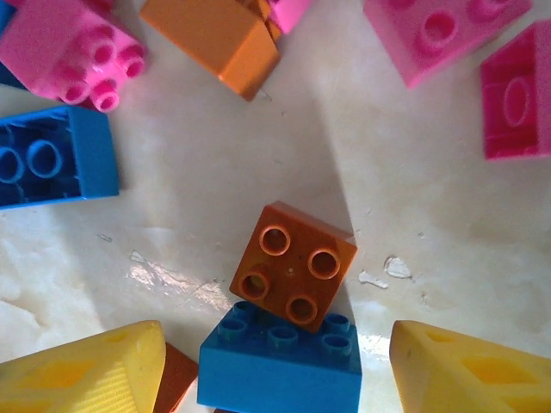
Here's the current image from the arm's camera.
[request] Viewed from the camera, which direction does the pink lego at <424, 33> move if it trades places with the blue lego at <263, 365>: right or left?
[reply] left
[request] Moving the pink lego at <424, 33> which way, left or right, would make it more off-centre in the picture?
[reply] right
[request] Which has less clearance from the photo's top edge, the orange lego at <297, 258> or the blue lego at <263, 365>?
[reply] the orange lego
